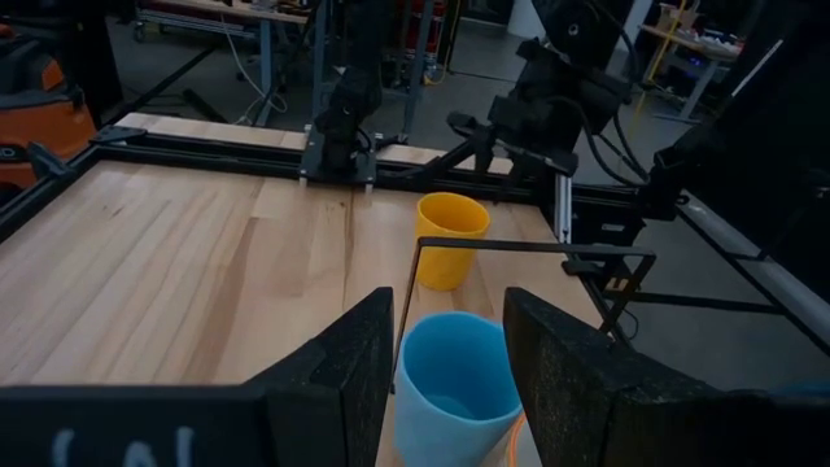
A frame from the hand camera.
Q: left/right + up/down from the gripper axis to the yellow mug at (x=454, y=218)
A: Right 3.6 cm, down 10.9 cm
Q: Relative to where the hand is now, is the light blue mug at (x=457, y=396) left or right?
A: Right
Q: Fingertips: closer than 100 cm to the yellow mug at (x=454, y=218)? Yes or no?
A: Yes
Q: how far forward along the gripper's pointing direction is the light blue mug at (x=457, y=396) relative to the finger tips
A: 19.2 cm
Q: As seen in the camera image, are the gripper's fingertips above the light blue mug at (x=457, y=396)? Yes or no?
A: Yes
